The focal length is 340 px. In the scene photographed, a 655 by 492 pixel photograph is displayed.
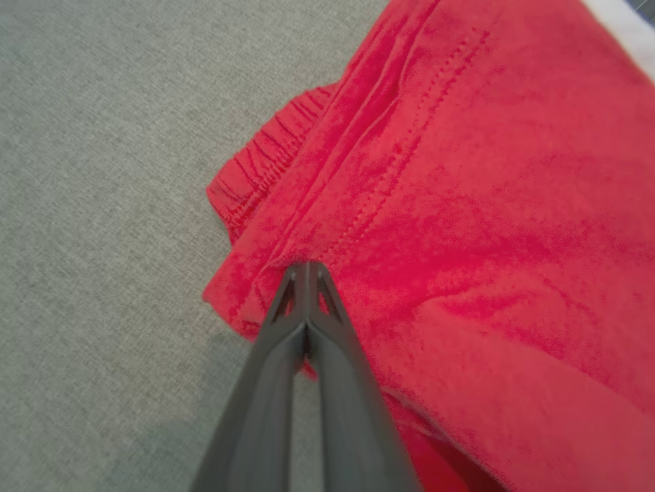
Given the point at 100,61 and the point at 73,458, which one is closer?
the point at 73,458

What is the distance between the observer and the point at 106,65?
14.5 centimetres

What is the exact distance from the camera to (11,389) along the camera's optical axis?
0.369 ft

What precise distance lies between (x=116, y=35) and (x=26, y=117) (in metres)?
0.06

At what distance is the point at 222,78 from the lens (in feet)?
0.50

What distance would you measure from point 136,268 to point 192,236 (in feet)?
0.08

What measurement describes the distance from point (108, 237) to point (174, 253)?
0.092 ft

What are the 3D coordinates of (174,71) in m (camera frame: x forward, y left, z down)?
(0.149, 0.071, -0.082)

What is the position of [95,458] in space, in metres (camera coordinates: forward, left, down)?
(0.112, 0.084, 0.078)

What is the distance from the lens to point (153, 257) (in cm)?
12.7

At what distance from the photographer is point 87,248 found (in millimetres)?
125

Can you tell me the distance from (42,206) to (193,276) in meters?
0.07

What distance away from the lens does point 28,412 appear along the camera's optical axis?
0.11m

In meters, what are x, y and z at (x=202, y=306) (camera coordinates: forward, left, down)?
(0.126, 0.048, 0.023)

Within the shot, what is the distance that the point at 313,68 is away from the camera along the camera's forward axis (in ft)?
0.53

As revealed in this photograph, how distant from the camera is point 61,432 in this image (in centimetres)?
11.2

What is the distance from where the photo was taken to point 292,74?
158mm

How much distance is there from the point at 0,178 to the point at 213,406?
0.13 metres

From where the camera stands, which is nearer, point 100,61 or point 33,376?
point 33,376

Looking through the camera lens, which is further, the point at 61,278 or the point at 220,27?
the point at 220,27
